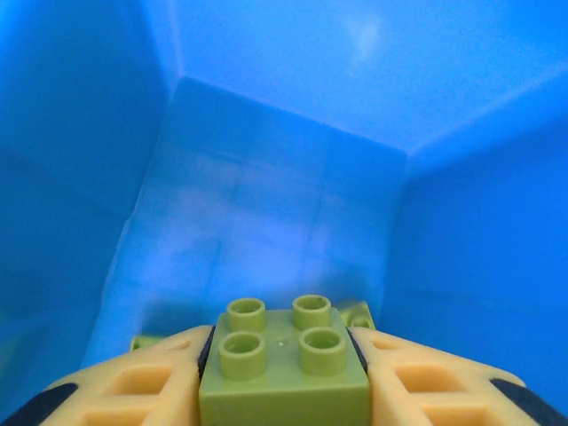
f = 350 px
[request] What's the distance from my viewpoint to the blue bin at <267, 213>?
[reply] 168 mm
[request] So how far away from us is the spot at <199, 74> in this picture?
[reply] 161 mm
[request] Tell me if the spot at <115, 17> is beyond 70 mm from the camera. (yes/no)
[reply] yes
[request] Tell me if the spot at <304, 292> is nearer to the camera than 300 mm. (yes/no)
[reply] yes
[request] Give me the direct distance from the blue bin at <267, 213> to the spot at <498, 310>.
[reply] 100 mm
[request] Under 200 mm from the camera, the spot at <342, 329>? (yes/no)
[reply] yes
